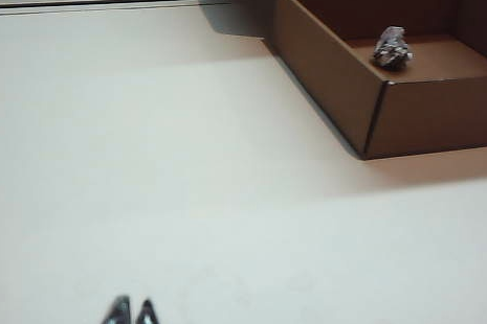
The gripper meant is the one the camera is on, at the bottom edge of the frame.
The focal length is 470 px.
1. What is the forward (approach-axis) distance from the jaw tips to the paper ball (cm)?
Approximately 35.7 cm.
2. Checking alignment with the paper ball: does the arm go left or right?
Should be right.
